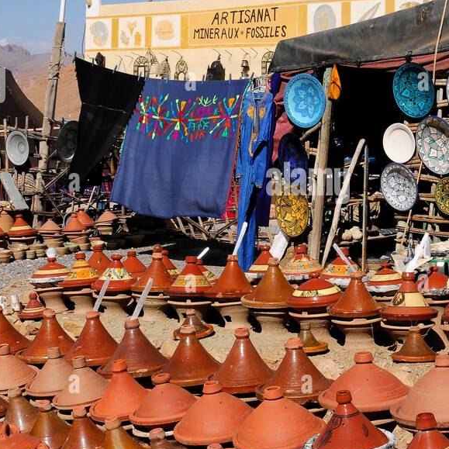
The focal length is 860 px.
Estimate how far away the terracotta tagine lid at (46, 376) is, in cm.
519.5
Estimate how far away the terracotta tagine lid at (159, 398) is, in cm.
436.7
